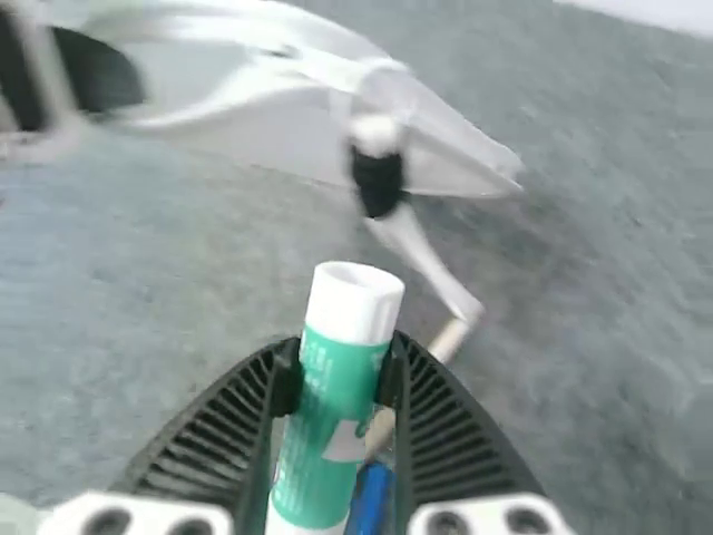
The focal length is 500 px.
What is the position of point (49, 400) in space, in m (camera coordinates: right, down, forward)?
(-0.201, 0.084, 0.318)

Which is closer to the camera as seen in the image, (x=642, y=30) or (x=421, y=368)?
(x=421, y=368)

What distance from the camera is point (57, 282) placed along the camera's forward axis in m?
0.365

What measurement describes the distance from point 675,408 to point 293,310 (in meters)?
0.216

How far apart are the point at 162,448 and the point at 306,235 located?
0.262 metres

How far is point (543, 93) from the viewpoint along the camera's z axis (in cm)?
37.5

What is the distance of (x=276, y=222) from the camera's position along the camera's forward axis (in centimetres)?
35.4

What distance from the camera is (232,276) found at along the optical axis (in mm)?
338

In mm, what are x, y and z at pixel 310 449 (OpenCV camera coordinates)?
(-14, 45, 125)

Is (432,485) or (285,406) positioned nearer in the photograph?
(432,485)

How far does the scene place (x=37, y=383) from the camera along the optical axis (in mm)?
326

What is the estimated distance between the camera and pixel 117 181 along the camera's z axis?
402mm

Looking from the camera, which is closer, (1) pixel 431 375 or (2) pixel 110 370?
(1) pixel 431 375

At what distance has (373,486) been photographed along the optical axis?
0.826ft

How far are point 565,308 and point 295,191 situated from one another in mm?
199

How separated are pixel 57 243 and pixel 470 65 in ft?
1.146

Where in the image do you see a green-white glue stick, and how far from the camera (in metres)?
(332, 390), 0.120 metres

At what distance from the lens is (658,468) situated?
9.54 inches
